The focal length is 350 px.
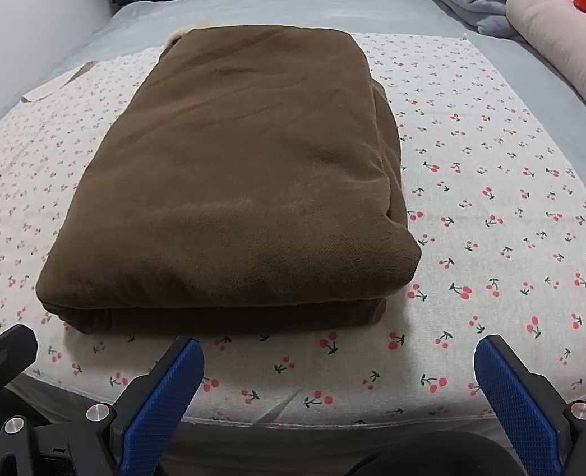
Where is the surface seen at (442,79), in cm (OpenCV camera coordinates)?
(19.2, -21.1, 39.5)

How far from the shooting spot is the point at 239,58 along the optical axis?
263 millimetres

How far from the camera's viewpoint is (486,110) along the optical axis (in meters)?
0.340

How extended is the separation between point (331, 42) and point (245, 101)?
91mm

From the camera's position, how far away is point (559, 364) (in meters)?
0.162

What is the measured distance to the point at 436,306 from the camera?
0.666 ft

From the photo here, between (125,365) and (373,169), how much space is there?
0.693 ft

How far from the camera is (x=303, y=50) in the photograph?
248 mm

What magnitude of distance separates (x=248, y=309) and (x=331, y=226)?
98 millimetres

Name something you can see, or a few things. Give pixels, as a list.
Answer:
- bed [282, 0]

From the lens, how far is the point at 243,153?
19.3 cm

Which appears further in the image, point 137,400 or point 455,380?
point 455,380

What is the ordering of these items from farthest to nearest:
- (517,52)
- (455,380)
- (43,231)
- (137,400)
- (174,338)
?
(517,52), (43,231), (174,338), (455,380), (137,400)

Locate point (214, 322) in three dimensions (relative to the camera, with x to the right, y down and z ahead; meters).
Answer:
(-0.053, 0.055, 0.221)

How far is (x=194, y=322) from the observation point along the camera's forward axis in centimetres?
22.3

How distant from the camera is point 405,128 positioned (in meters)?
0.324

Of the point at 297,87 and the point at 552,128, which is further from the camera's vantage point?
the point at 552,128

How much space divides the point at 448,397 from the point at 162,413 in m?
0.159
